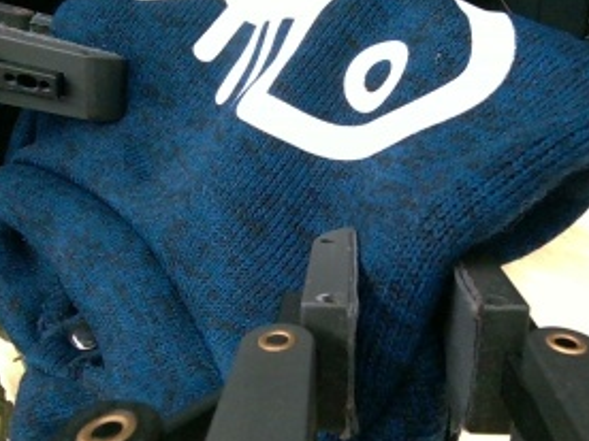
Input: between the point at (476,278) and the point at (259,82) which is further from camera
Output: the point at (259,82)
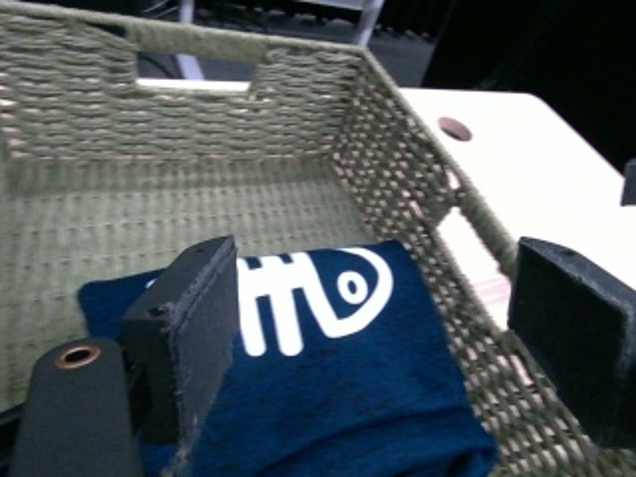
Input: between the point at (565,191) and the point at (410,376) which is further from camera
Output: the point at (565,191)
